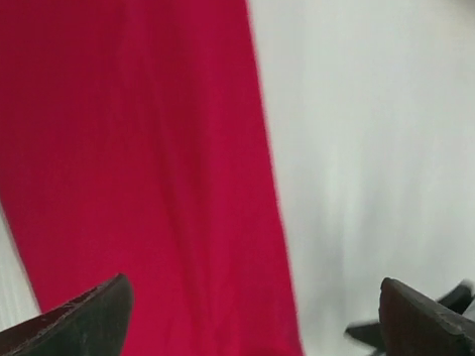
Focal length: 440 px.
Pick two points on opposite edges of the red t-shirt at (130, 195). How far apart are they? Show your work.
Physical size ≈ 20.8 cm
Endpoints: (14, 239), (267, 145)
Apparent size = √((267 − 14)² + (239 − 145)²) = 270 px
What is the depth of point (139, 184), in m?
0.311
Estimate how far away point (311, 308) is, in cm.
45.9
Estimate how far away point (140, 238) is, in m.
0.318
